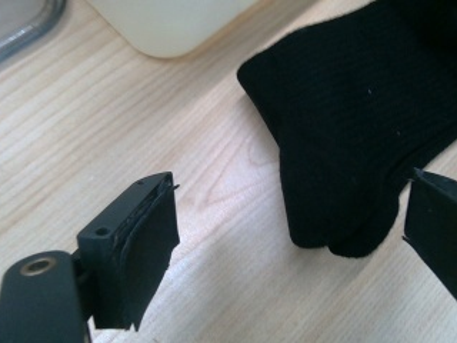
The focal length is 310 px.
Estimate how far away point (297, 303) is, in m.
0.132
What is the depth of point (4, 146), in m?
0.157
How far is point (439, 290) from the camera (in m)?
0.132
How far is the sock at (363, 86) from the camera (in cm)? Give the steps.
Actual size ≈ 8.6 cm
Endpoints: (304, 27), (434, 156)
Size in the image = √((434 − 304)² + (156 − 27)²) = 183 px
Distance = focal length × actual size ÷ size in the image = 310 × 8.6 ÷ 183 = 14.6 cm
